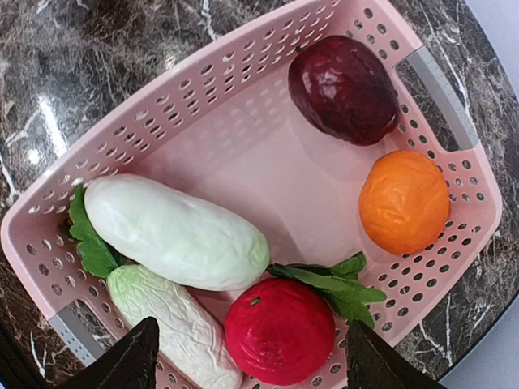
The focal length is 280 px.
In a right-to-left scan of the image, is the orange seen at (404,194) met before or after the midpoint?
before
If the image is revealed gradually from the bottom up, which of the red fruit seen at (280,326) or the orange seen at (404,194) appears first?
the red fruit
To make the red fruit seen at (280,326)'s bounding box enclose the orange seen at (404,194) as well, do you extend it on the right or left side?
right
